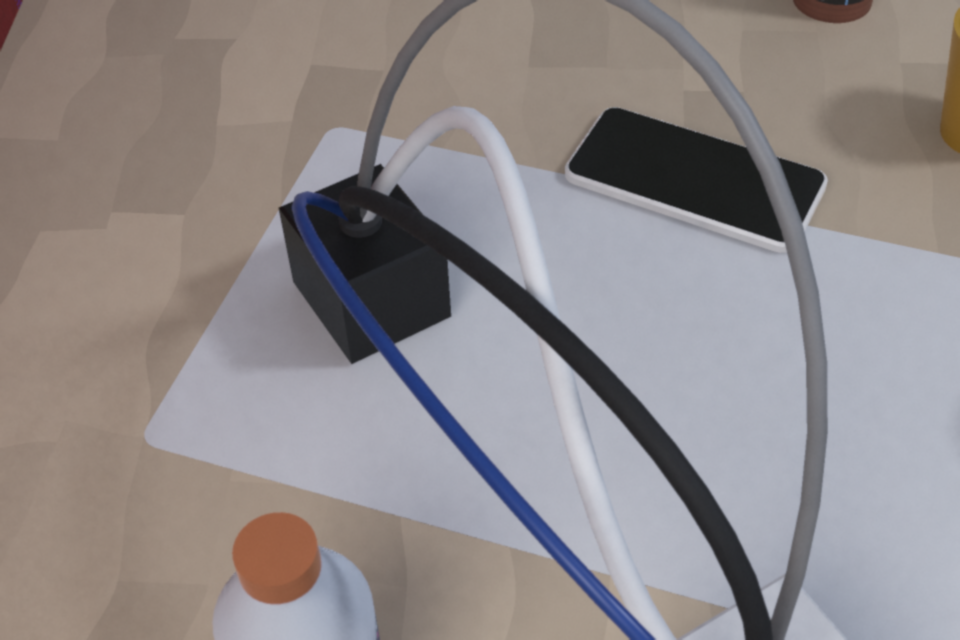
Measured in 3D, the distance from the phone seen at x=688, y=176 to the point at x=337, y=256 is 9.2 inches.
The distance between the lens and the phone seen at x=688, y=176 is 31.6 inches.
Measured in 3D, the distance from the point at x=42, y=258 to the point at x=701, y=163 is 15.6 inches.
